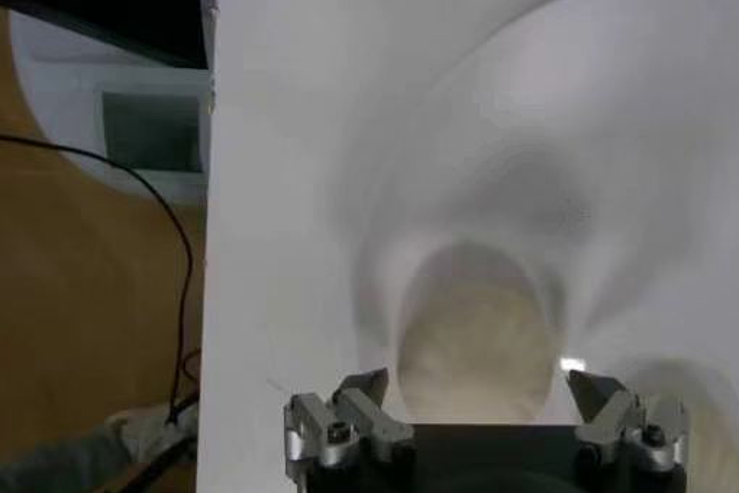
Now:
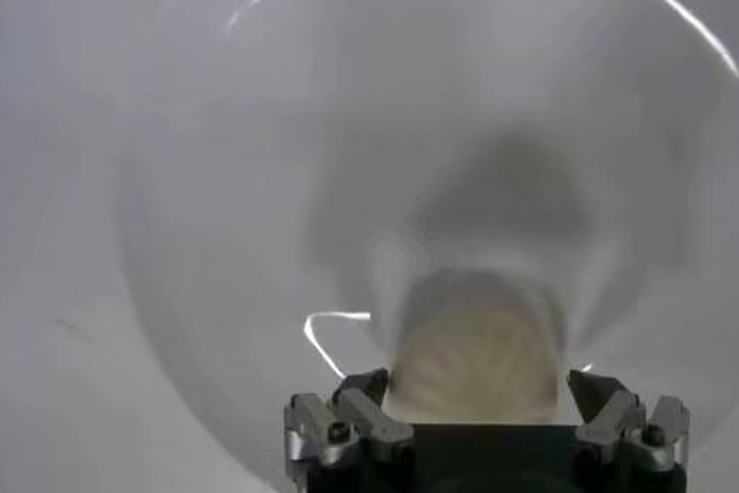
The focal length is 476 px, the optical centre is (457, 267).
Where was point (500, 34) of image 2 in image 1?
[706, 146]
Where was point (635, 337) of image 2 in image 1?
out of view
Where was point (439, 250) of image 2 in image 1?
[630, 337]
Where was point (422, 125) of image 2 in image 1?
[624, 223]
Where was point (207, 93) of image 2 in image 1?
[438, 187]
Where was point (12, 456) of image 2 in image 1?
out of view
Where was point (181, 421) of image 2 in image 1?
hidden
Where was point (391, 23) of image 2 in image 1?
[606, 133]
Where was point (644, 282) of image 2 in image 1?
out of view
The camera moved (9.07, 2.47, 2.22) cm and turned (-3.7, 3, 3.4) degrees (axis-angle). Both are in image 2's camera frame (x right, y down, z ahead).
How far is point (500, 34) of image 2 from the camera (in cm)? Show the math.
Same point in image 1: (706, 146)
Lens distortion: small
With the camera's turn undone = (706, 146) rotated by (3.7, -3, -3.4) degrees = (671, 102)
Shift in x = 671 - 500 = 171 px
Pixels from centre = 671 - 457 = 214 px
Depth = (focal length * move right - pixels from centre * move ahead) / shift = (476 * 9.07 - 214 * 2.22) / 171 = (4317.32 - 475.08) / 171 = 3842.24 / 171 = 22.5 cm
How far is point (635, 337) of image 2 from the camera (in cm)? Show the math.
Same point in image 1: out of view, so can't triangulate
Estimated depth ≈ 24.7 cm
